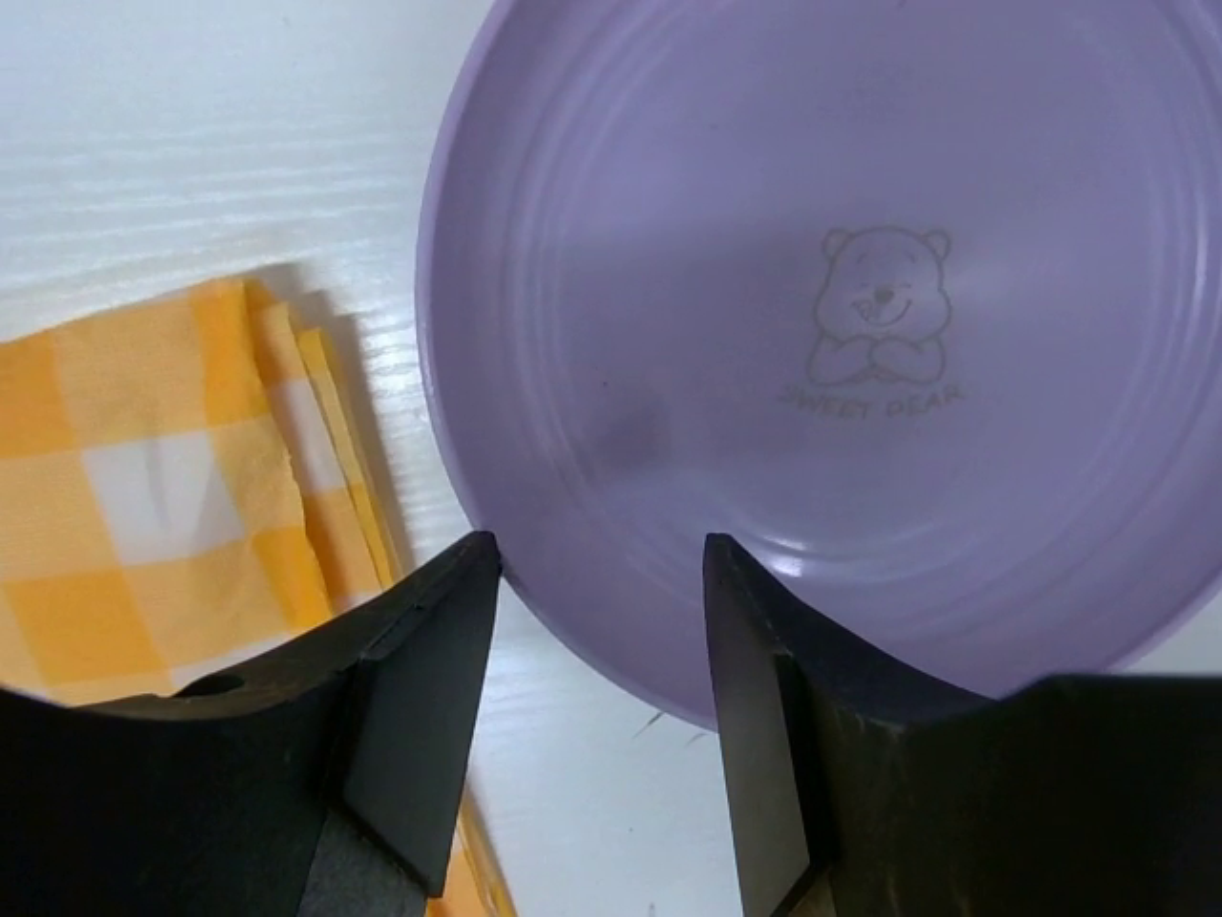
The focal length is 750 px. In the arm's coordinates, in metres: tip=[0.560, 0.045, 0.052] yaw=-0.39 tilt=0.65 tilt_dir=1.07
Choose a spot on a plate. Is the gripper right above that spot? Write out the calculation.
Plate: pixel (860, 289)
Where the gripper would land: (595, 522)
Gap right in the picture ≈ 0.059 m
Gap up in the picture ≈ 0.050 m
Picture right, in the arm's axes = (cos(yaw), sin(yaw)) = (cos(-0.39), sin(-0.39)) = (0.925, -0.380)
Picture up, in the arm's axes = (-sin(yaw), cos(yaw)) = (0.380, 0.925)
Move = gap right × picture right + gap up × picture up = 0.059 × (0.925, -0.380) + 0.050 × (0.380, 0.925) = (0.074, 0.024) m
Goal = tip + move = (0.560, 0.045) + (0.074, 0.024) = (0.634, 0.069) m
Length of the move = √(0.074² + 0.024²) = 0.078 m
Lined up (within 0.02 m)? 0.078 ≥ 0.02, so no
